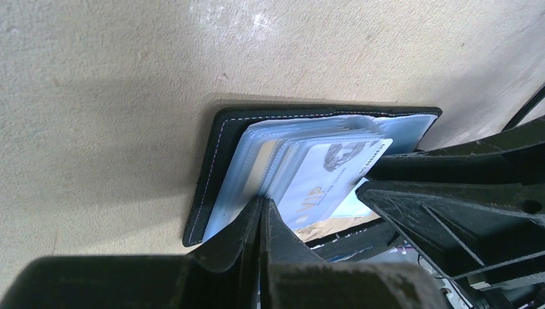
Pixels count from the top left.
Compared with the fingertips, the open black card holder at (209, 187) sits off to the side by 2.3 centimetres left.
